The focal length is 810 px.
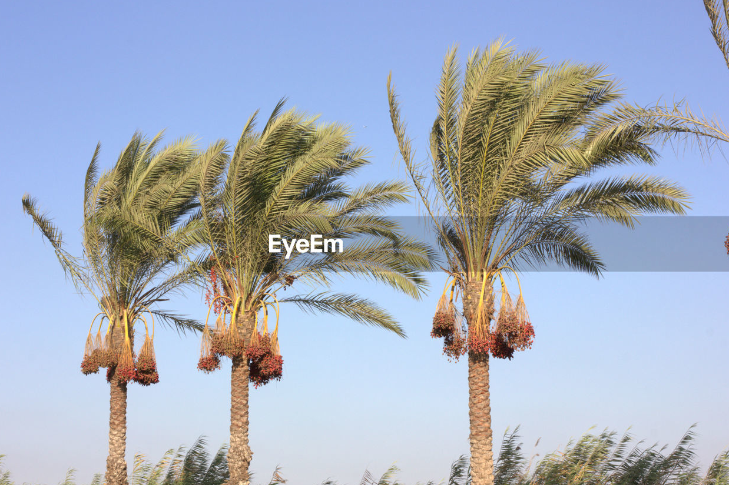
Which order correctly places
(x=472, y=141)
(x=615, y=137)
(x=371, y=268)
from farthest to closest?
(x=371, y=268) > (x=472, y=141) > (x=615, y=137)

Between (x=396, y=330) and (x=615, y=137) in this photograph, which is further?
(x=396, y=330)

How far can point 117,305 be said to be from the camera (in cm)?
2085

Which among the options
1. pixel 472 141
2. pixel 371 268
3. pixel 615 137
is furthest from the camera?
pixel 371 268

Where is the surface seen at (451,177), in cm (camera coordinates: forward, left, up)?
(1555, -167, 124)

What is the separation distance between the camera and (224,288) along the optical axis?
18.0 metres

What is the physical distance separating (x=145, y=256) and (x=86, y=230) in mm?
1596

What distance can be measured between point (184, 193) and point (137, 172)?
6.20 ft

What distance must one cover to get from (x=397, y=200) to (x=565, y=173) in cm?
424

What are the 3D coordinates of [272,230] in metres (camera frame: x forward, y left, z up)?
(17.73, 2.01, 0.27)

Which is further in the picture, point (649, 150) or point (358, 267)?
point (358, 267)

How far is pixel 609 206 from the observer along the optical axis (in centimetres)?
1538

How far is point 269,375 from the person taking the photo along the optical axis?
1715 centimetres

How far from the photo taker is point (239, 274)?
58.3 ft

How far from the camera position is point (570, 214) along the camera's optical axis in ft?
51.0

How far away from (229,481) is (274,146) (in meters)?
7.29

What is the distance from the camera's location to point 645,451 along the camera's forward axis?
63.2 feet

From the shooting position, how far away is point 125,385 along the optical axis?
21.0 m

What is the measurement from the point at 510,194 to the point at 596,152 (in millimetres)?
1872

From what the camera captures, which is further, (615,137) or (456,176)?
(456,176)

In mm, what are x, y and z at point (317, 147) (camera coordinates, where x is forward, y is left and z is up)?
(17612, 1016, 2057)

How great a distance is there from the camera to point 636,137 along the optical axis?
43.2 feet

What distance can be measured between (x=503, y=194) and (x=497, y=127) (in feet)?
4.26
